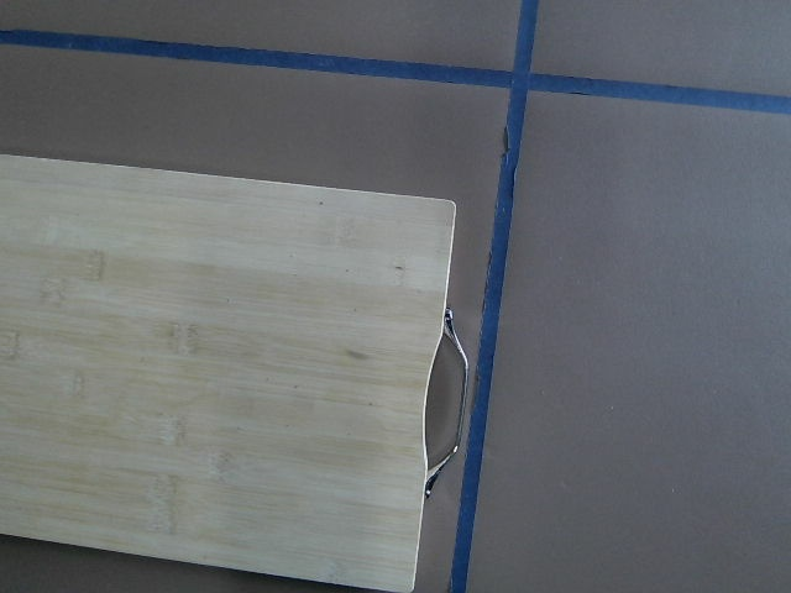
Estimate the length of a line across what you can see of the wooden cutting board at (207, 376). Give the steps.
Actual size ≈ 24.4 cm
Opposite edges: (188, 560), (228, 178)
Size in pixels = √((228 − 188)² + (560 − 178)²) = 384 px
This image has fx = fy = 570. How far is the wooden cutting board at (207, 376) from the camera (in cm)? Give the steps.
Depth = focal length × actual size / size in pixels = 570 × 24.4 / 384 = 36.2 cm
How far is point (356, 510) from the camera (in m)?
0.356
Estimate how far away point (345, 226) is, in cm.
35.1
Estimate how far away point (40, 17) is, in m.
0.371
